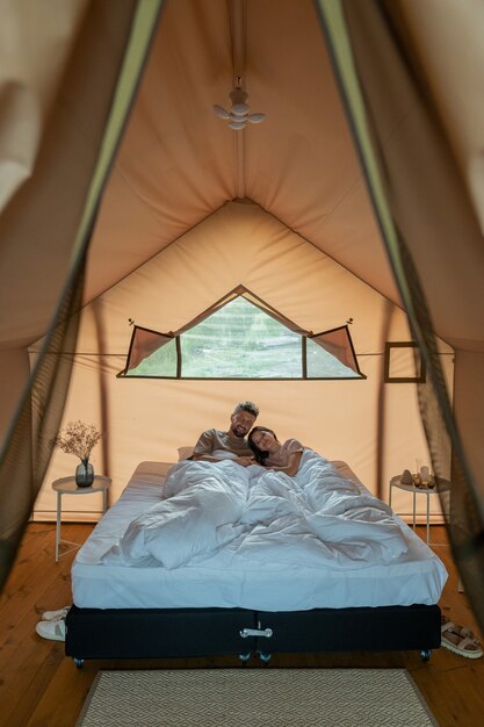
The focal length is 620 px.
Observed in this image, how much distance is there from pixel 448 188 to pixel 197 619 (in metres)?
2.26

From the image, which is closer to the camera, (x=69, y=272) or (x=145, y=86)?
(x=69, y=272)

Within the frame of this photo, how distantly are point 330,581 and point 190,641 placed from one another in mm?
624

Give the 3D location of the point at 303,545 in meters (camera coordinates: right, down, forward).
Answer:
(0.26, 0.76, 2.57)

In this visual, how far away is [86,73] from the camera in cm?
73

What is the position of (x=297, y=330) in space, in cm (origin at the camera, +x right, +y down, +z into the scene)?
(41, -25, 458)

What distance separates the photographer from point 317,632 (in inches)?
100

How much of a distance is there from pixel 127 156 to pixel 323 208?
138 centimetres

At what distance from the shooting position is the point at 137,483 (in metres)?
3.80

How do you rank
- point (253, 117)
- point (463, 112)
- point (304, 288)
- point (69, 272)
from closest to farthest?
point (463, 112) → point (69, 272) → point (253, 117) → point (304, 288)

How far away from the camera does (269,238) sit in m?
4.57

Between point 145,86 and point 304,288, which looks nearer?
point 145,86

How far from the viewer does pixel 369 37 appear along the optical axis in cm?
71

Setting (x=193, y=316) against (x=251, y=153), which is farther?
(x=193, y=316)

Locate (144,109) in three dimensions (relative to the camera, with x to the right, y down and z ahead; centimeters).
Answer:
(-32, -83, 203)

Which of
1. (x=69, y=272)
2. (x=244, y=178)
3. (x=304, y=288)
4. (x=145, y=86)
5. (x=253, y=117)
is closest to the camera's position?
(x=69, y=272)

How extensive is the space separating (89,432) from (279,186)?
2257 mm

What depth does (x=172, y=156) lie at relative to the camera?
8.57ft

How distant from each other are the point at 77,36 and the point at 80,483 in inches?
135

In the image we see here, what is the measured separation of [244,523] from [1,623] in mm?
1311

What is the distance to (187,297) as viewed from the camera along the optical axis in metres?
4.59

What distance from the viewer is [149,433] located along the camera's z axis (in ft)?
15.2

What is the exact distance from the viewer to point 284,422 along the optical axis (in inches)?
183
